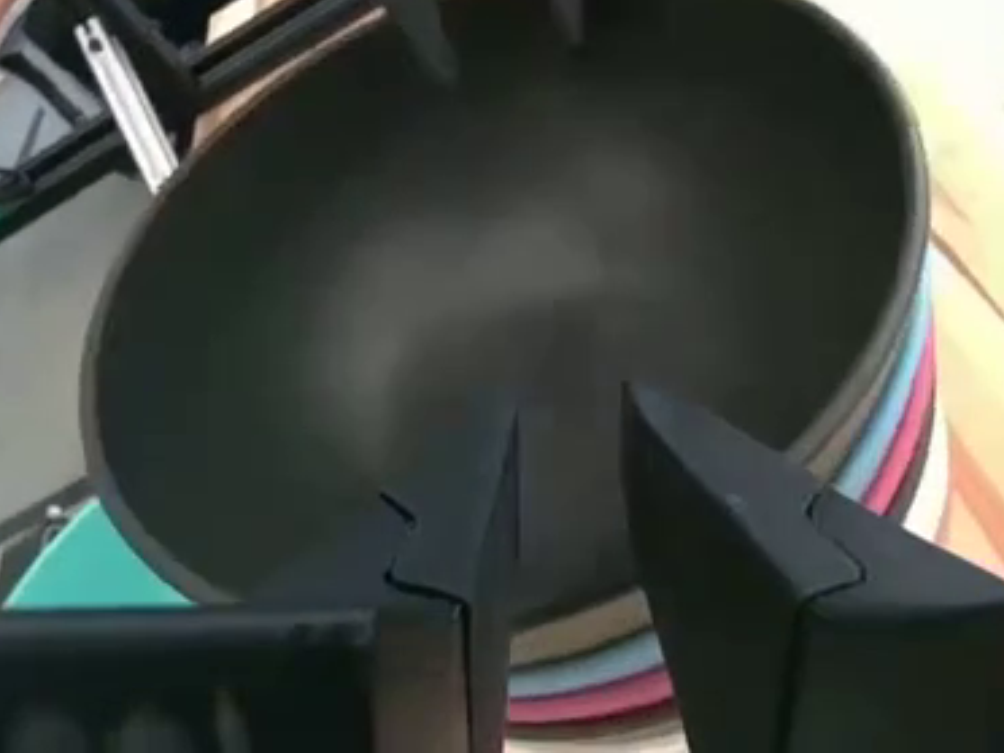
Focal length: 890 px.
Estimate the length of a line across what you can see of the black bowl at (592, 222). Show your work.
Real size ≈ 14.7 cm
Edge pixels: (133, 543), (876, 63)
Size in pixels = √((876 - 133)² + (543 - 63)²) = 885 px
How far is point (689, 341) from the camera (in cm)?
20.3
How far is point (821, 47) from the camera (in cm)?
16.4
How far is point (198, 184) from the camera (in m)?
0.203
